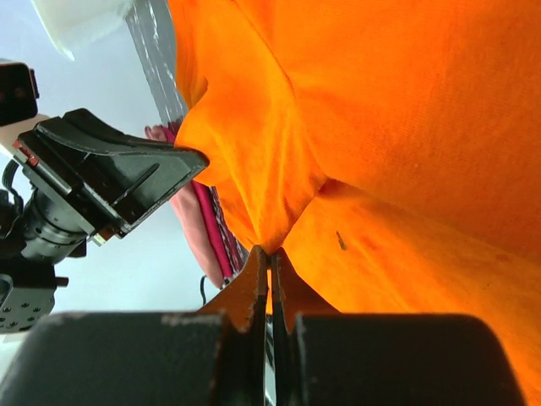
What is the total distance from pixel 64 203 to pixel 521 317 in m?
0.28

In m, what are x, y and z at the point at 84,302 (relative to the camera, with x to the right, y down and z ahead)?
(-0.459, 0.232, 0.794)

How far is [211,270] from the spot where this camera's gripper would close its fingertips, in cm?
46.3

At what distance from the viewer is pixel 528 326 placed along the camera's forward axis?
94 mm

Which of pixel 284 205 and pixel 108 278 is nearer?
pixel 284 205

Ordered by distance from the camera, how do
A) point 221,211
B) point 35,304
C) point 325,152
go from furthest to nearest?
point 221,211, point 35,304, point 325,152

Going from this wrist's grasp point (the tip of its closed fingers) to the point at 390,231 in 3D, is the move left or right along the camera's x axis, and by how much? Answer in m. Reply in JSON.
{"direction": "right", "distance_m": 0.048}

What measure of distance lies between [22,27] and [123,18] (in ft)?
0.57

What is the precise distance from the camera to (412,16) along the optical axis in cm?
8.8

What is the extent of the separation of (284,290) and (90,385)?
64 mm

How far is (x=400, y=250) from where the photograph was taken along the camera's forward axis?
129 mm

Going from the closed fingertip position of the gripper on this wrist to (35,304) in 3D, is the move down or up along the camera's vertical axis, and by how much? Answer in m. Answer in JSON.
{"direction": "down", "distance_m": 0.074}

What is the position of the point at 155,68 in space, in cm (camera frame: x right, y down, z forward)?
(-17.6, -20.6, 49.1)

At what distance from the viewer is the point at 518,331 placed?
0.317 feet

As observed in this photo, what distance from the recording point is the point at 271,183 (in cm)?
14.1

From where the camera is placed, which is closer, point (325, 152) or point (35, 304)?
point (325, 152)

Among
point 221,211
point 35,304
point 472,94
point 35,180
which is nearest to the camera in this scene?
point 472,94

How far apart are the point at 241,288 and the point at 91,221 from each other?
8.20 inches

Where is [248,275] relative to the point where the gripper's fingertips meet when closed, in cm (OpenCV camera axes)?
(-0.6, 0.2, -4.7)

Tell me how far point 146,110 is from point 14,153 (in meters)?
0.47

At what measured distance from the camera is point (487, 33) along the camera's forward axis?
0.243ft

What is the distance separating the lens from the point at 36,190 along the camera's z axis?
10.48 inches

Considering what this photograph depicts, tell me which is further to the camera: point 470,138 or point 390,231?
point 390,231

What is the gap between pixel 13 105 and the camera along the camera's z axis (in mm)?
248

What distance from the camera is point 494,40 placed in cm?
7.3

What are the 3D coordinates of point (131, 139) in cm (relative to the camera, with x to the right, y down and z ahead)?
(-11.3, -5.3, 26.0)

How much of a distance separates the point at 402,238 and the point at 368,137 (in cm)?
4.3
